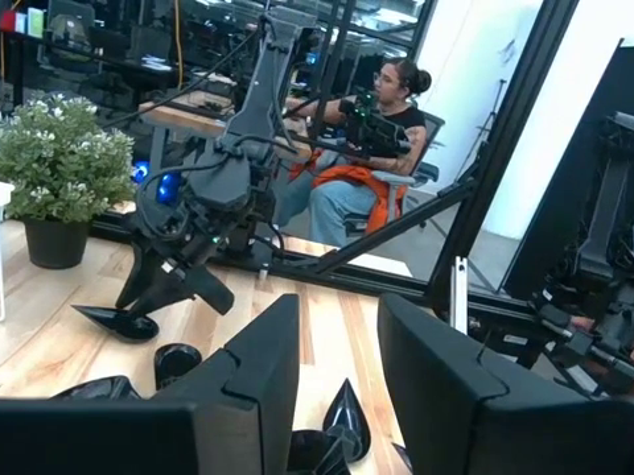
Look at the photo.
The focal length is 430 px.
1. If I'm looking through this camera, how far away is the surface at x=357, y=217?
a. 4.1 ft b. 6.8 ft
b.
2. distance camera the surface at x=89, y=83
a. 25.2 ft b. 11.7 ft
b.
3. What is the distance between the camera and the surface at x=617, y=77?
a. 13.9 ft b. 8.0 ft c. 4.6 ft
b.
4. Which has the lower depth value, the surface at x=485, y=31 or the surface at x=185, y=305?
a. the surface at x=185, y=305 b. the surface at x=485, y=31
a.
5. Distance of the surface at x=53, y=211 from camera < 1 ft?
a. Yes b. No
b.
